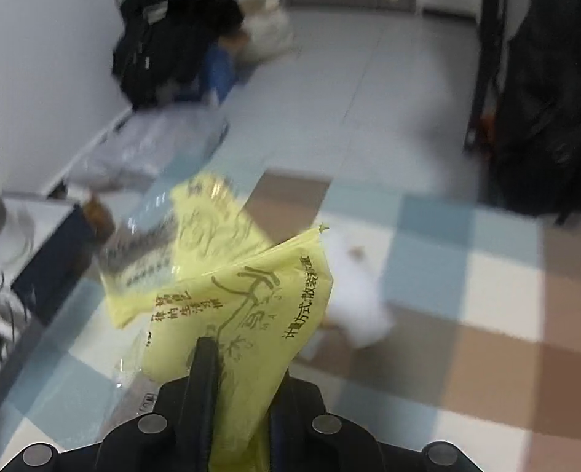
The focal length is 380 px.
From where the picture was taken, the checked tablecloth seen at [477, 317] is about 23.2 cm away.
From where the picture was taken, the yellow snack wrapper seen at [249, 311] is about 11.4 cm away.
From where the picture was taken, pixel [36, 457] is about 5.5 cm away.
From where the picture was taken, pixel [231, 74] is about 135.4 cm away.
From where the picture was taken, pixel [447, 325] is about 23.2 cm away.
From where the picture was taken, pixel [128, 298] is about 25.9 cm away.
